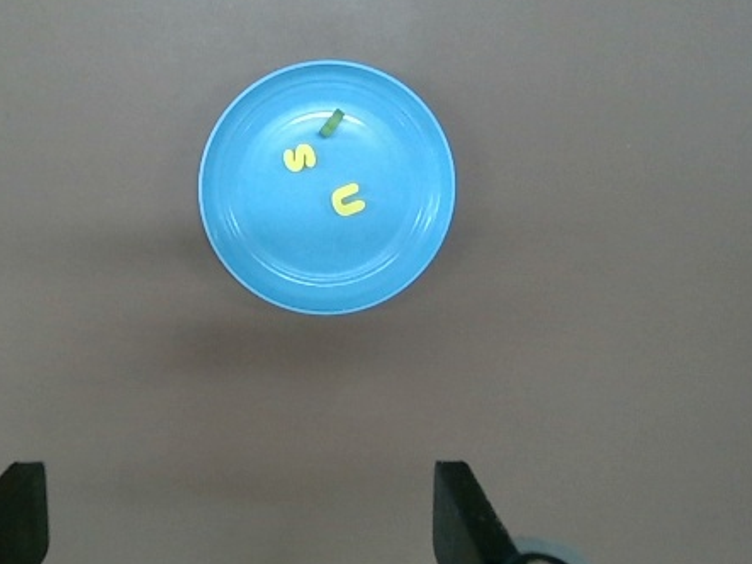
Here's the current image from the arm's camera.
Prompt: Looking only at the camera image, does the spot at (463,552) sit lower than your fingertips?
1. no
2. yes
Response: 2.

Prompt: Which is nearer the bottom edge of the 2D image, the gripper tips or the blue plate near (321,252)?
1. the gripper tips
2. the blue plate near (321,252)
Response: 1.

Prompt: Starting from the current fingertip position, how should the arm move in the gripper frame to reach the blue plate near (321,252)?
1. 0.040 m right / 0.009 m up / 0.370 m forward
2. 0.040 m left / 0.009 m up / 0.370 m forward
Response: 1.

